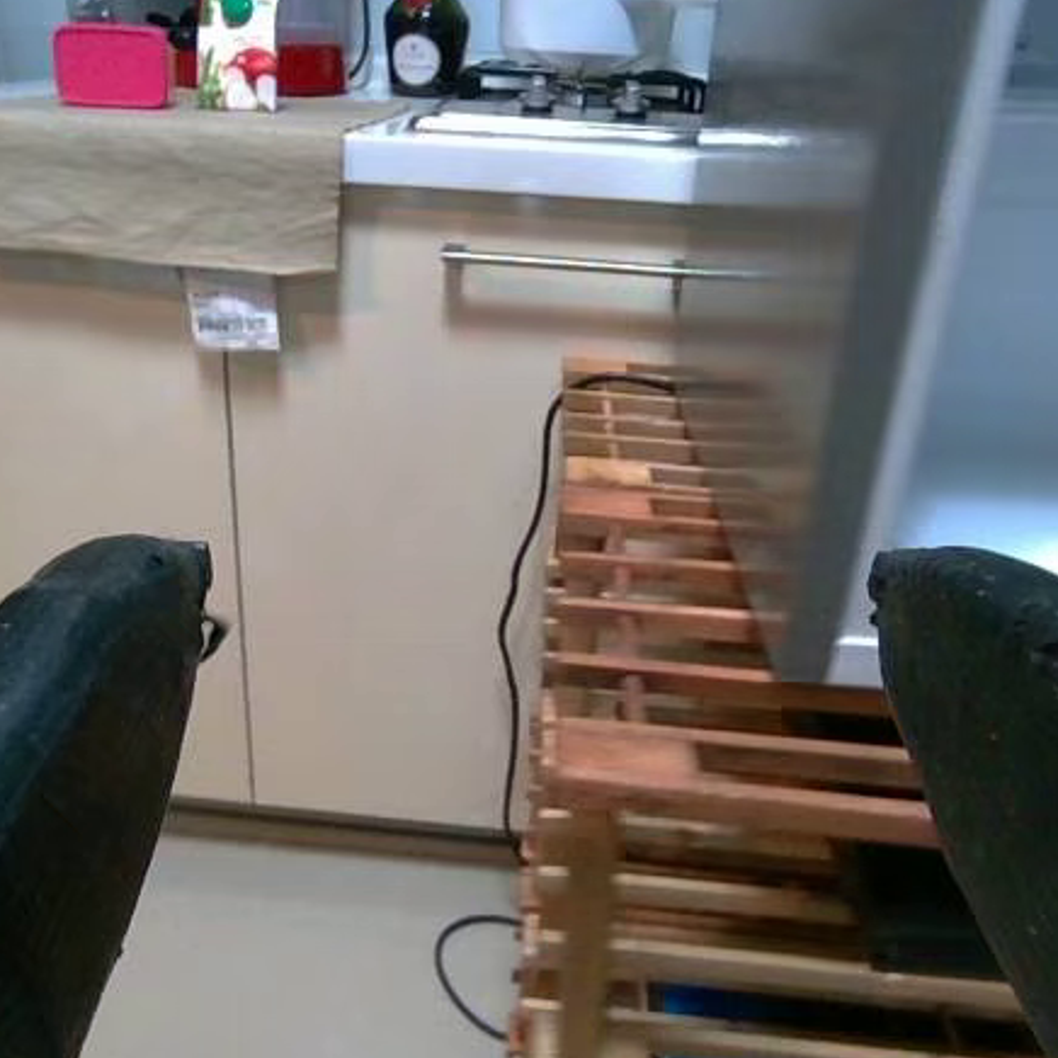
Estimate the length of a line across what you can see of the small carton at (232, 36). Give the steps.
Actual span: about 6.5 cm
Edge pixels: (200, 36), (275, 38)
Apparent span = sqrt((275 - 200)^2 + (38 - 36)^2) = 75 px
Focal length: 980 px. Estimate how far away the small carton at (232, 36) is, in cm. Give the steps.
Depth = focal length * actual span / apparent span = 980 * 6.5 / 75 = 84.9 cm
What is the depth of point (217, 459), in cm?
88.5
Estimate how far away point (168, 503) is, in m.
0.911
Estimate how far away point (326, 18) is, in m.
1.087
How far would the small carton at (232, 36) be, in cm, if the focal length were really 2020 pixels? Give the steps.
Depth = focal length * actual span / apparent span = 2020 * 6.5 / 75 = 175.1 cm
